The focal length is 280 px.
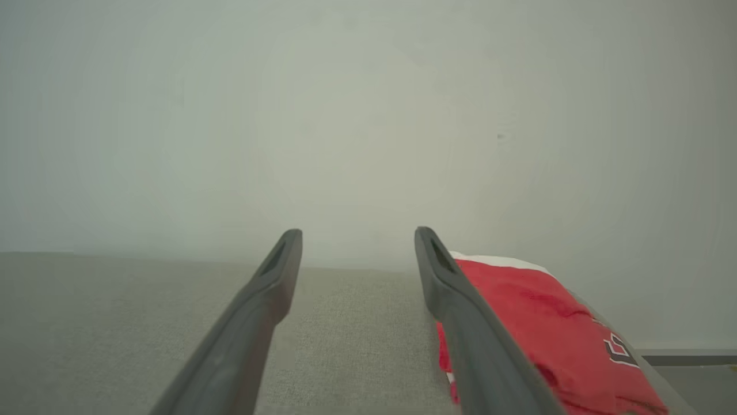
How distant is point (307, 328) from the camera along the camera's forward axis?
315mm

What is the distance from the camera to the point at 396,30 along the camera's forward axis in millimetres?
458

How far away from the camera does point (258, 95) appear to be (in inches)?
19.77

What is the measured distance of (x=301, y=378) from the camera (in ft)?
0.841

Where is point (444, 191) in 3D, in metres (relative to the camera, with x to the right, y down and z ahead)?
(0.147, -0.074, 0.553)

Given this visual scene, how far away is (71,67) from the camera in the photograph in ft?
1.606

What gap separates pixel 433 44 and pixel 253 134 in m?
0.353

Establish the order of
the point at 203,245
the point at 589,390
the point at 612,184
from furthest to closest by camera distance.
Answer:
the point at 203,245
the point at 612,184
the point at 589,390

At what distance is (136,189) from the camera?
0.572 m

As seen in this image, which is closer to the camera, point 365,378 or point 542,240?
point 365,378

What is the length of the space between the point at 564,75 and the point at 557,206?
9.22 inches

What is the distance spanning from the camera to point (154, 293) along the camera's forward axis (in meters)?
0.346

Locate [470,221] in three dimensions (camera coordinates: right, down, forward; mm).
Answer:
(205, -15, 572)

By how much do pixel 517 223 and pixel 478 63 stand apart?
307 mm

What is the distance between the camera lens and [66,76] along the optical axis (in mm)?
495

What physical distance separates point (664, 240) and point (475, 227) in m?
0.394

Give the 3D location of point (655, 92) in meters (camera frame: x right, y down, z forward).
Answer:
(0.493, -0.235, 0.462)

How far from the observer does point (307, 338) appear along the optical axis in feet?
0.994

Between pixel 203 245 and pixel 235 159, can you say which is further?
pixel 203 245

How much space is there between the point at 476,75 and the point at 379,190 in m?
0.258

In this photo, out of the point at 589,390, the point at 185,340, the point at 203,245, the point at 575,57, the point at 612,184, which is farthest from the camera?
the point at 203,245

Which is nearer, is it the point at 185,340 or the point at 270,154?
the point at 185,340

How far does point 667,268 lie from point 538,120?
0.448 m
